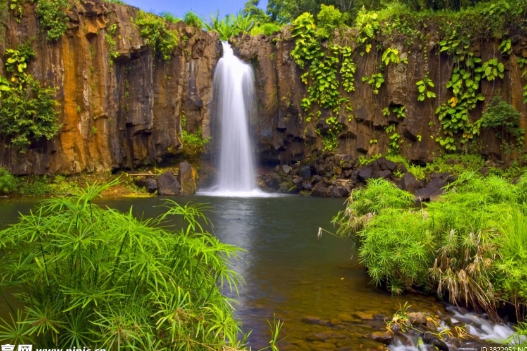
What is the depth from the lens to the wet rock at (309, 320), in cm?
615.6
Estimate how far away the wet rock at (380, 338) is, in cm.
562.9
